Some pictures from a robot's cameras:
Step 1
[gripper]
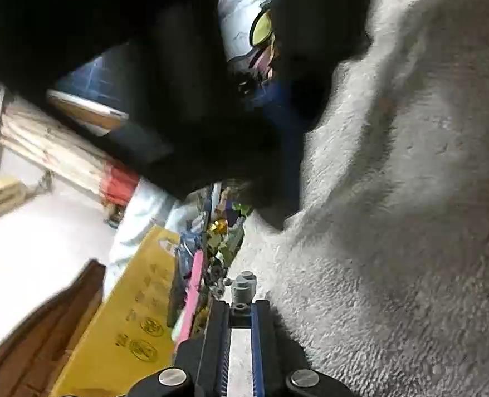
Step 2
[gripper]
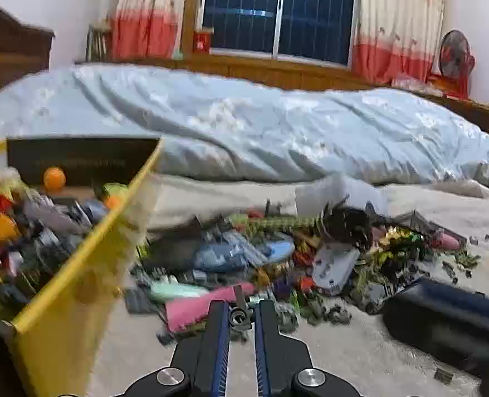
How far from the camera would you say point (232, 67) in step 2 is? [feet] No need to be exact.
8 ft.
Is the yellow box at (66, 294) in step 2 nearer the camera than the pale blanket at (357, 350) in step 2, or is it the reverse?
The yellow box.
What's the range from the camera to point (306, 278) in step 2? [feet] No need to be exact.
1 ft.
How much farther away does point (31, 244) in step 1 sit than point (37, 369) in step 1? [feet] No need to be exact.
3 ft.
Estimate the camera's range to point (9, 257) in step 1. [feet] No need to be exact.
6 ft.
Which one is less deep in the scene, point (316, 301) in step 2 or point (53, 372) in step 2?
Point (53, 372) in step 2.
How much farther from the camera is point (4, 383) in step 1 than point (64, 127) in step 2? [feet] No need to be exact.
1 ft.
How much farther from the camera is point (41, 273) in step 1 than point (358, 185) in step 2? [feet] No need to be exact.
5 ft.
